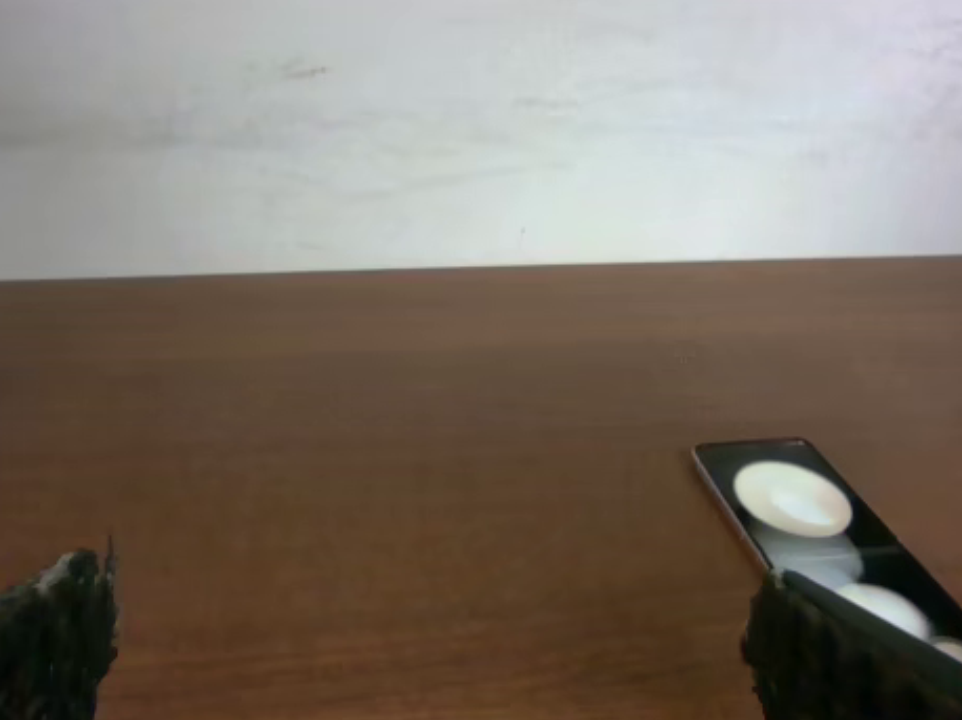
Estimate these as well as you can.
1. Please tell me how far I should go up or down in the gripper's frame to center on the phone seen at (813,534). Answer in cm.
down: 15 cm
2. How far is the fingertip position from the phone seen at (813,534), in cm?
31 cm
